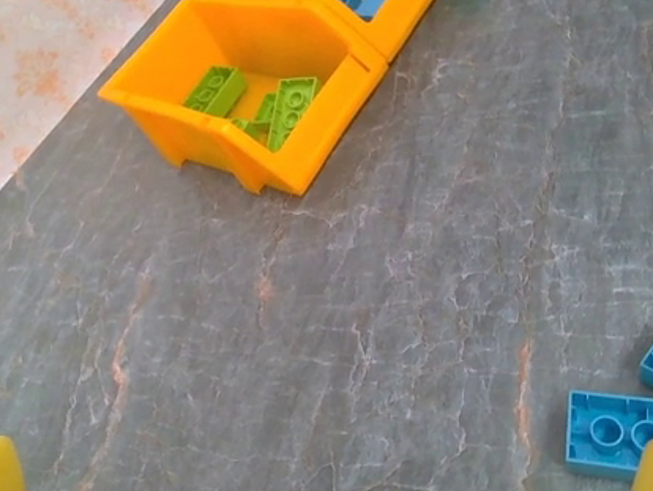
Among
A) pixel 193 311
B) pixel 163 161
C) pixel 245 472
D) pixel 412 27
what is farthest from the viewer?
pixel 163 161

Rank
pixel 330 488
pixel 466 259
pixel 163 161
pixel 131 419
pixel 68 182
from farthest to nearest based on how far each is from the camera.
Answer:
pixel 68 182 → pixel 163 161 → pixel 131 419 → pixel 466 259 → pixel 330 488

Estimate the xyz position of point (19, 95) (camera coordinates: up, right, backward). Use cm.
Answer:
(15.0, -30.7, -61.2)

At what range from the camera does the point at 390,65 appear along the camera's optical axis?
0.481 metres

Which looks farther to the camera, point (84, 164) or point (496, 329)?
point (84, 164)

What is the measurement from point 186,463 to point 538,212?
250 mm

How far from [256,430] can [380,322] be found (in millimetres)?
93

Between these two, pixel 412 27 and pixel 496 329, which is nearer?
pixel 496 329

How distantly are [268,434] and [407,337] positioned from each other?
95 mm

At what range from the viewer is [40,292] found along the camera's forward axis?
0.487 meters

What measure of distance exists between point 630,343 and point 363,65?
248 mm

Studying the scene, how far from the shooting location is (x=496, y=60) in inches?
17.39

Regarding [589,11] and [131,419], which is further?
[589,11]

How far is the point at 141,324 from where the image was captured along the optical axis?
429 millimetres

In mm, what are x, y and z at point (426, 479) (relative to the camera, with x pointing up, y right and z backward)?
(-114, 49, -304)

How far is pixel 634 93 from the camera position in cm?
38.2

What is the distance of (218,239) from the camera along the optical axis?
1.465ft

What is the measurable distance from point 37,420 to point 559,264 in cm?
34.8

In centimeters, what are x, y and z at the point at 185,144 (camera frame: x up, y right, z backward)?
(7.7, -10.8, -47.1)

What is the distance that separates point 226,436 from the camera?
357 millimetres

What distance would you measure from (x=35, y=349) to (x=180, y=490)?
0.179 m

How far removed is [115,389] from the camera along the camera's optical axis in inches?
16.00

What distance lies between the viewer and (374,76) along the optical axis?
43.6cm
